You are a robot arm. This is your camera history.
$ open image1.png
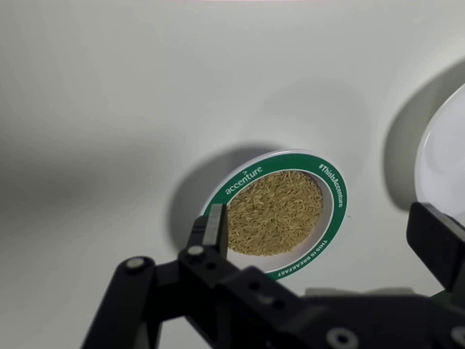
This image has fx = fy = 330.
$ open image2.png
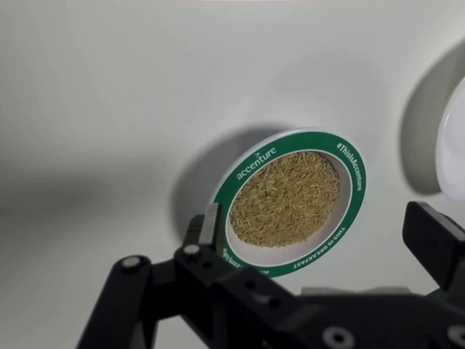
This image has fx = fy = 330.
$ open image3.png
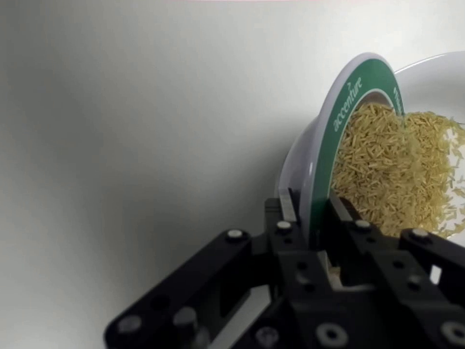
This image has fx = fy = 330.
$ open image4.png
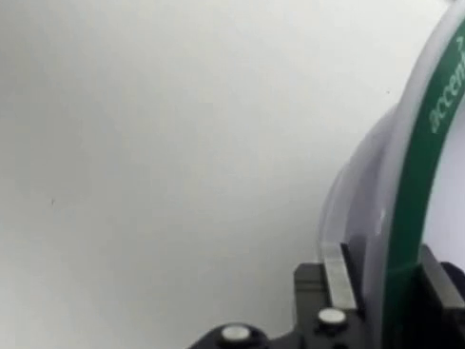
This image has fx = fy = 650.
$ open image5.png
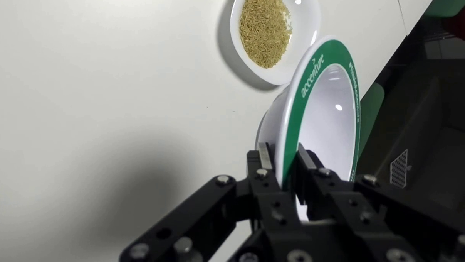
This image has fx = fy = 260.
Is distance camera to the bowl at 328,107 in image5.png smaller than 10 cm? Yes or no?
no
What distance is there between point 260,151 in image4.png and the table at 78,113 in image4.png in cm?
About 17.1 cm apart.
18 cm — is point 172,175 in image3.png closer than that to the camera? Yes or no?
no
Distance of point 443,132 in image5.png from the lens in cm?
The depth is 200.1 cm.
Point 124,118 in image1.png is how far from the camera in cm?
Roughly 28.1 cm from the viewpoint.
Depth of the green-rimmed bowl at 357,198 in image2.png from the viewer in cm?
Its depth is about 32.1 cm.
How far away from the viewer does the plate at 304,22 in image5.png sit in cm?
It's 55.8 cm away.
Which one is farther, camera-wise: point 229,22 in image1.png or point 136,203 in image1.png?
Point 136,203 in image1.png.
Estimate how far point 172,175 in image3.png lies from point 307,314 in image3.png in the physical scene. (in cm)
Roughly 29.5 cm in a straight line.
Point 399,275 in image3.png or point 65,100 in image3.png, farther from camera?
Point 65,100 in image3.png sits farther back.
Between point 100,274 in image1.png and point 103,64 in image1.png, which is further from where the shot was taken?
My answer is point 100,274 in image1.png.
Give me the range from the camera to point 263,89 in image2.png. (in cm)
28.5 cm from the camera.
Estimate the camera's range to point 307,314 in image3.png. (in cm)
Looks like 7.6 cm.
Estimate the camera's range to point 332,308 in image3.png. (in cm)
Depth: 7.9 cm.
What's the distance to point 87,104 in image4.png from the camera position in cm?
That's 59.7 cm.
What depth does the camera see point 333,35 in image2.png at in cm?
Looks like 28.2 cm.
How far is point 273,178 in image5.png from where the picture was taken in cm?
12.3 cm from the camera.
